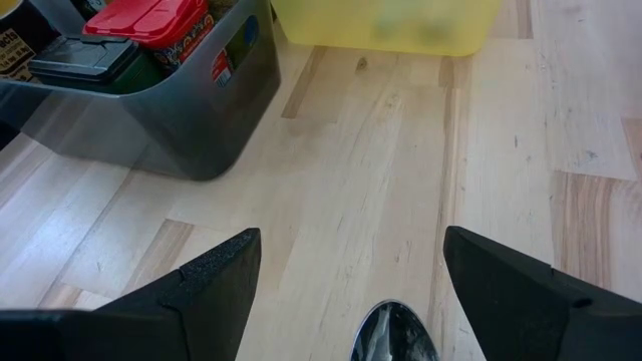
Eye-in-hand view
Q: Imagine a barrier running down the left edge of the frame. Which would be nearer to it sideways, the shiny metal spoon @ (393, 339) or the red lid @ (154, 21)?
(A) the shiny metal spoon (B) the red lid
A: B
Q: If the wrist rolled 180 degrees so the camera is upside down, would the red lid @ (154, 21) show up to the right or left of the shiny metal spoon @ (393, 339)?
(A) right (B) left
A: A
